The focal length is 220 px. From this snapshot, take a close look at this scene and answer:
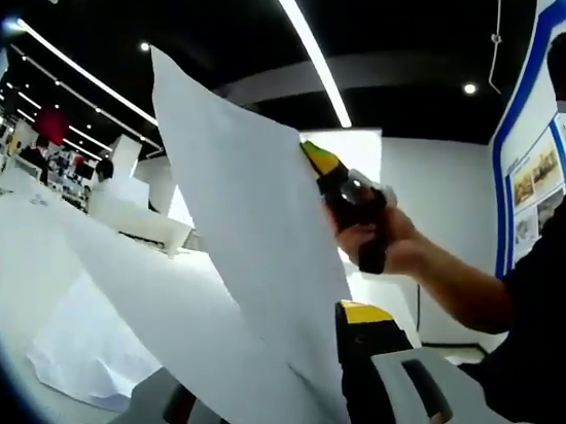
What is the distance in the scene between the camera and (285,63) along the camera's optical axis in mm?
2048

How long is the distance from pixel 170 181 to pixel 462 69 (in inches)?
218.55

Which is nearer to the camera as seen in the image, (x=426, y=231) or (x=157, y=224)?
(x=157, y=224)

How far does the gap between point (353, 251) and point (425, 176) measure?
8.638 ft

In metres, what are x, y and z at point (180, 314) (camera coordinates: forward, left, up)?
(0.264, 0.150, -0.148)

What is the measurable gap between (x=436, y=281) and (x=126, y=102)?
434.5 centimetres

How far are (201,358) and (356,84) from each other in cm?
262.9

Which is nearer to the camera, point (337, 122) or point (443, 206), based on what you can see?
point (443, 206)

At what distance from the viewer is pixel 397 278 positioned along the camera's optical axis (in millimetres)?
2114

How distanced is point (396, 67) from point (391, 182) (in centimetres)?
138.7

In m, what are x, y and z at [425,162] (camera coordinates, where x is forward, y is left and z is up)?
(2.270, -1.796, 0.619)

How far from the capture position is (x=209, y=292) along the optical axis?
42.8 centimetres

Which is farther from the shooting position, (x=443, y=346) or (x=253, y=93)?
(x=253, y=93)

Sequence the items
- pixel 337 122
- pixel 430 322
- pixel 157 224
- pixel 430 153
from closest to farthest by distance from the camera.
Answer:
pixel 157 224 < pixel 430 322 < pixel 430 153 < pixel 337 122

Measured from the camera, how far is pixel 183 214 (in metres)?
3.978

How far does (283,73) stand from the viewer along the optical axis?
85.23 inches

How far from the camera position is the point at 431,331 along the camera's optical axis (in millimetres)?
1795

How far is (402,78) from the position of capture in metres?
1.763

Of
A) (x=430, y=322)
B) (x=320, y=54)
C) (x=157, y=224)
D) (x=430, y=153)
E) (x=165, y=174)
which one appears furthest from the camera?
(x=165, y=174)

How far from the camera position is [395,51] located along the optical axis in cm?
148.4

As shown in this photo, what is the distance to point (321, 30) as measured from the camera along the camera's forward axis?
1.550m

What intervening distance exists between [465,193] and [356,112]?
1.847 meters

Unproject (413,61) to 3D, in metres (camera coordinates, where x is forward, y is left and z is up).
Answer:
(1.501, -1.290, 1.522)
